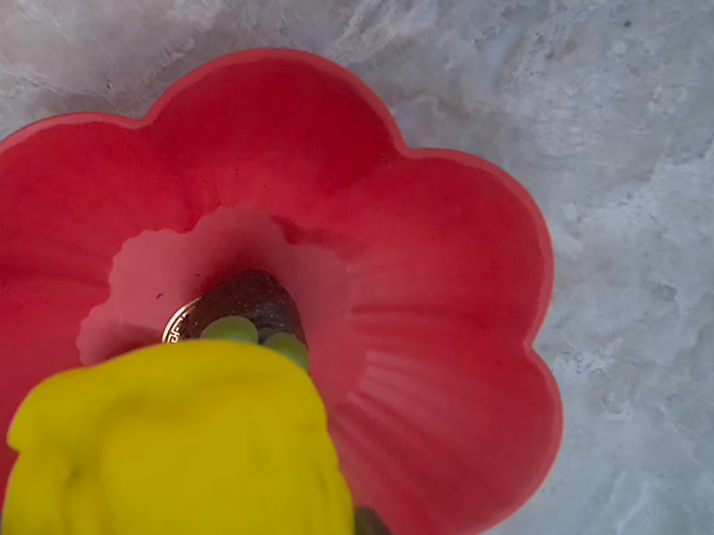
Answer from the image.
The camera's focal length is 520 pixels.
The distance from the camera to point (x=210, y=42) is 7.7 in.
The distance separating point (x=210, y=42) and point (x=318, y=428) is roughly 6.2 in.
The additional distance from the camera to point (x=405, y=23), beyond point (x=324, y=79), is 2.0 in.
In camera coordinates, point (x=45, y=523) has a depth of 2.7 in.
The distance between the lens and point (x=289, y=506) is 3.2 in.
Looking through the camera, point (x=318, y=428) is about 3.6 in away.
